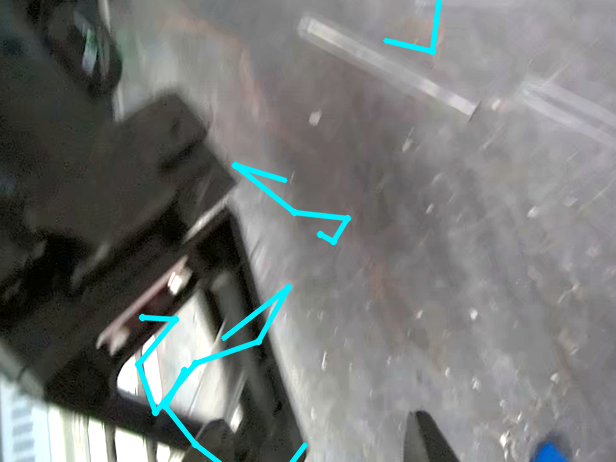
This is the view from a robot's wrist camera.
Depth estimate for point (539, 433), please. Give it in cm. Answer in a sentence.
The camera is 27 cm from point (539, 433).
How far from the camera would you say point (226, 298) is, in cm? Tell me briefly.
About 14 cm.
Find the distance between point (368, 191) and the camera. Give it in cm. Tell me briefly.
Depth: 31 cm.
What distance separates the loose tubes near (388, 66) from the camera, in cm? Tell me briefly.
Approximately 33 cm.
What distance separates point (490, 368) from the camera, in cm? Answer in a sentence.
Point (490, 368) sits about 28 cm away.
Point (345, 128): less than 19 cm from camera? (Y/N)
N
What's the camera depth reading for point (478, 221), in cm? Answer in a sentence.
It's roughly 30 cm from the lens.
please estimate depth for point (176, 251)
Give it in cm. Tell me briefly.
Around 12 cm.
